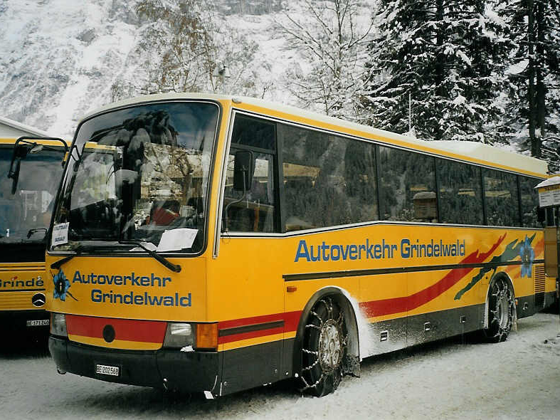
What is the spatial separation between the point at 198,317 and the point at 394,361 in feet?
14.0

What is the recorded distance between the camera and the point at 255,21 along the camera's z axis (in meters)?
23.6

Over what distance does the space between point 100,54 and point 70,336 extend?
31519 mm

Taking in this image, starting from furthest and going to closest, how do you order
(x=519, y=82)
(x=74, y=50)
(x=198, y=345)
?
(x=74, y=50) → (x=519, y=82) → (x=198, y=345)

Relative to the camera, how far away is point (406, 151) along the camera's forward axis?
881 centimetres

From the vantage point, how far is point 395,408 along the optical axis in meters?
6.52

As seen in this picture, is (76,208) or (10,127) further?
(10,127)

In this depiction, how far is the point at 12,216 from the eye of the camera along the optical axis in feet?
30.2

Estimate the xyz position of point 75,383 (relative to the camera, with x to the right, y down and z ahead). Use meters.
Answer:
(-2.21, 1.87, 7.54)

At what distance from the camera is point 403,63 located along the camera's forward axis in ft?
68.3

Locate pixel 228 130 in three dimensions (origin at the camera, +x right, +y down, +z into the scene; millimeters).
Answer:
(-442, -675, 5934)

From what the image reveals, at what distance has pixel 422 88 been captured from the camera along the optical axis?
68.9 ft

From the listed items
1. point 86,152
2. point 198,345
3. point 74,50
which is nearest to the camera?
point 198,345

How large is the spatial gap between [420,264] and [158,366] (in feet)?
14.1

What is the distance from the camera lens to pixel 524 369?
28.3 ft

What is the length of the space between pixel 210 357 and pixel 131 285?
0.93 meters

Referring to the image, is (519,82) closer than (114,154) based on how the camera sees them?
No

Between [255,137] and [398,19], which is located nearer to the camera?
[255,137]

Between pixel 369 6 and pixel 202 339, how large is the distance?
17.1 meters

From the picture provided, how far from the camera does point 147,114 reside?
20.5ft

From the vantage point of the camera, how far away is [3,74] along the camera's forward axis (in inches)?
1291

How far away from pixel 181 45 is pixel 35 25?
44.1 feet

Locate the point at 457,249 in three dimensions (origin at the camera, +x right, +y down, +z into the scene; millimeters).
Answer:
(2466, 550, 9707)
